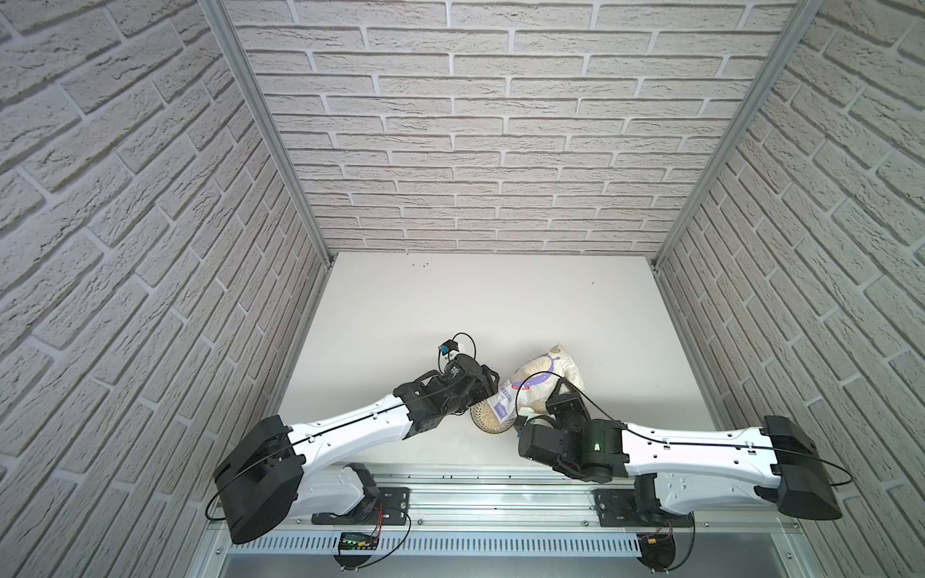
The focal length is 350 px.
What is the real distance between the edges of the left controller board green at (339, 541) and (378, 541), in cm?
8.7
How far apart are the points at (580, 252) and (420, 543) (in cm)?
97.7
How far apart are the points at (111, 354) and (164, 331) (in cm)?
9.2
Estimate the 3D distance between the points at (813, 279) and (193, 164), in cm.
122.9
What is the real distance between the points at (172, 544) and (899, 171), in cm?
138.8
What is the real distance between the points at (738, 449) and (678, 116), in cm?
80.0
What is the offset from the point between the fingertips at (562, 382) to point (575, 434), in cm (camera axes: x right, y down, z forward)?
-2.3, 4.0, -17.8
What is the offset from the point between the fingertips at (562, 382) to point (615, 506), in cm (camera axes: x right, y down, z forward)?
11.1, 26.2, -1.3
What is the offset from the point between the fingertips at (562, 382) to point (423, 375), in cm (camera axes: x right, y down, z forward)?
-28.6, -4.1, -10.7
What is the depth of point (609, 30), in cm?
74.1
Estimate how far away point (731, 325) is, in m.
0.914
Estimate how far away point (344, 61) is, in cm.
79.1
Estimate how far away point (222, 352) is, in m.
0.753
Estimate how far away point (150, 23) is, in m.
0.578
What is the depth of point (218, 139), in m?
0.736
